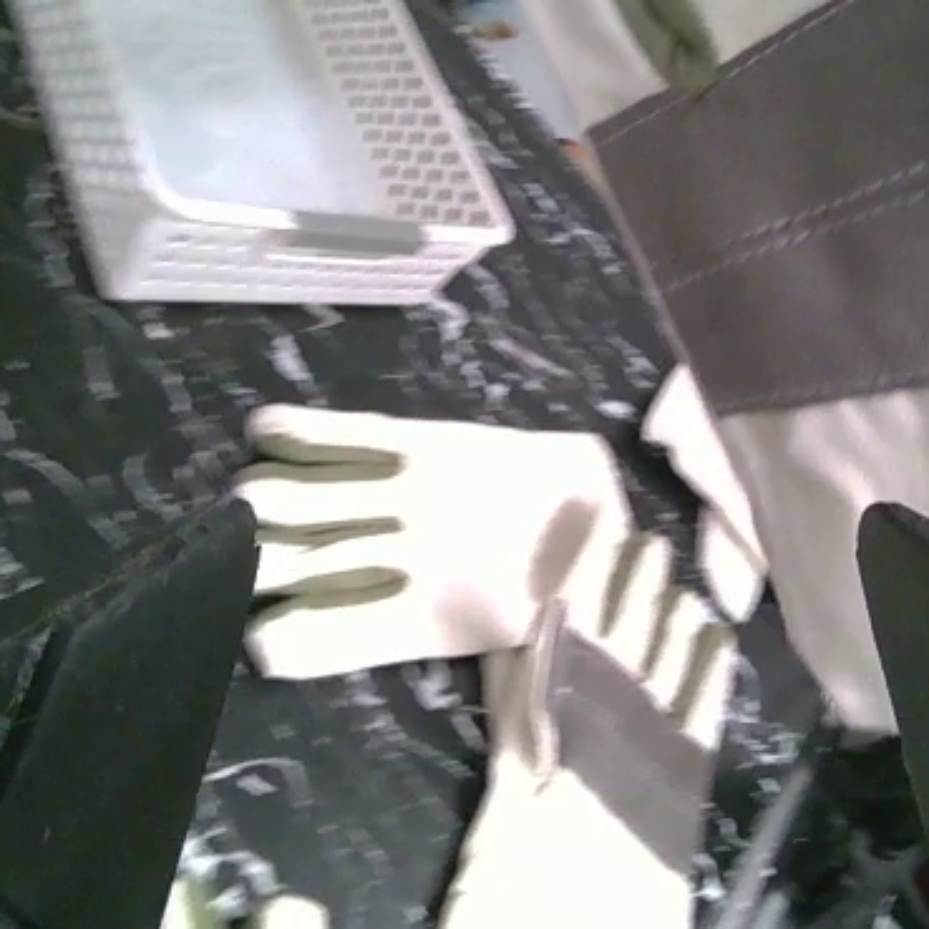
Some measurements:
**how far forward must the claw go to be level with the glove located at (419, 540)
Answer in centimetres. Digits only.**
18.3

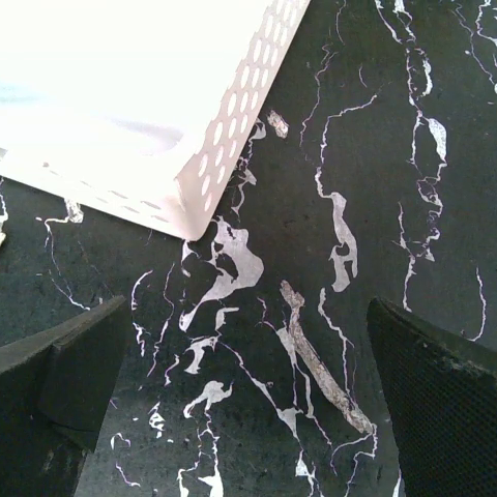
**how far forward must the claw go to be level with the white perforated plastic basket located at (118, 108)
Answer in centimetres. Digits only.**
12.5

